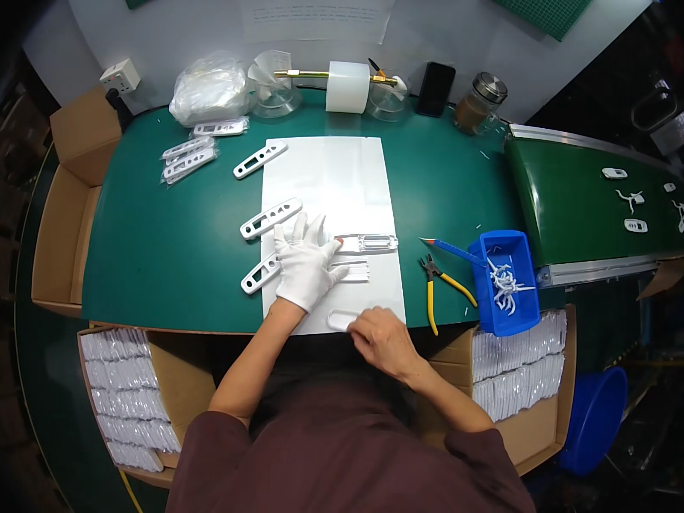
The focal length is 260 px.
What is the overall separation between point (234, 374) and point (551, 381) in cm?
79.4

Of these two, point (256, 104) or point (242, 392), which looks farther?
point (256, 104)

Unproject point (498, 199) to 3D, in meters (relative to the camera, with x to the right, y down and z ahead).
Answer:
(0.372, -0.140, 0.539)

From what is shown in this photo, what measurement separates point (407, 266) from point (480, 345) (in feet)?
0.848

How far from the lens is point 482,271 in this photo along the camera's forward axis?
44.6cm

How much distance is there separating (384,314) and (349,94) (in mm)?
420

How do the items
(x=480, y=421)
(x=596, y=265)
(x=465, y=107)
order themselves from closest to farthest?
(x=480, y=421) < (x=596, y=265) < (x=465, y=107)

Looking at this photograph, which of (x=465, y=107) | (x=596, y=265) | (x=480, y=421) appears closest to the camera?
(x=480, y=421)

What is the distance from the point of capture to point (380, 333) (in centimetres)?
35.6

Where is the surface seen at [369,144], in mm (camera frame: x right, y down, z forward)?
(56, -243, 531)

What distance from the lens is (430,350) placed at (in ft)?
1.849

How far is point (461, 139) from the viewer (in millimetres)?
584

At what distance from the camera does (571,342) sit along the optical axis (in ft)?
1.712

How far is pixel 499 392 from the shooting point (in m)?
0.484

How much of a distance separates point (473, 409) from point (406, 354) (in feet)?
0.528

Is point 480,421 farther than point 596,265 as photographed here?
No

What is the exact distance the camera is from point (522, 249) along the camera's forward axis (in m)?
0.476

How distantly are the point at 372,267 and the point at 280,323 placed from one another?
19.2 centimetres

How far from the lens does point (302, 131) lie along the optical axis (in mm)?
529

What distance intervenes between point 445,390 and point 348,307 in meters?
0.212

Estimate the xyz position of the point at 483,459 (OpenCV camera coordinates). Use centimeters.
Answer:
(17.1, 25.0, 21.4)

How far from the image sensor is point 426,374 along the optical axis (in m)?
0.348
